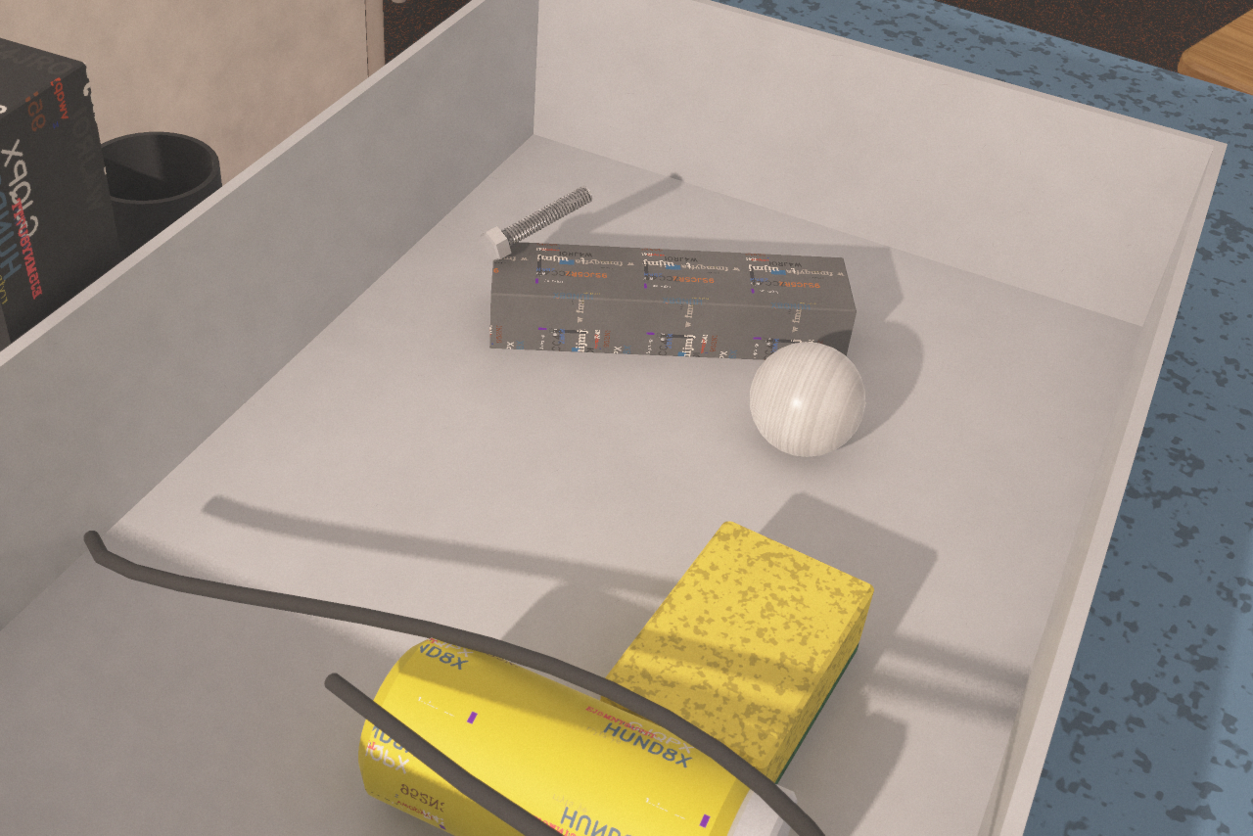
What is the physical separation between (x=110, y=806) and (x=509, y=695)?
15.9 centimetres

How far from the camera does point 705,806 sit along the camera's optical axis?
485mm

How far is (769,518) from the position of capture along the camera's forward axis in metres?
0.681

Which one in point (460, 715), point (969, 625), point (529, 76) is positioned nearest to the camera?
point (460, 715)

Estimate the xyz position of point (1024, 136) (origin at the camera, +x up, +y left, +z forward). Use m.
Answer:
(0.152, -0.215, 0.785)

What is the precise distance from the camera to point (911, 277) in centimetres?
83.9

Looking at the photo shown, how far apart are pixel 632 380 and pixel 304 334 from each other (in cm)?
16.9

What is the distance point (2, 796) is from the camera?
539 millimetres

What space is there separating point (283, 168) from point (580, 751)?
0.322m

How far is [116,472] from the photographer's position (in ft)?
2.075

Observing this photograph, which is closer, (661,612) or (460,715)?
(460,715)

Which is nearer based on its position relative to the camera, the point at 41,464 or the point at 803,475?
the point at 41,464

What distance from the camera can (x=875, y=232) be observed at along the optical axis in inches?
33.84

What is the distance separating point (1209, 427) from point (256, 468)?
1.594 feet

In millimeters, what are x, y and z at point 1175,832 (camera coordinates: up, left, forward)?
(-163, -216, 571)

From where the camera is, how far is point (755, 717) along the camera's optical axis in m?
0.543

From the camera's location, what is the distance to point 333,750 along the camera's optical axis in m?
0.565
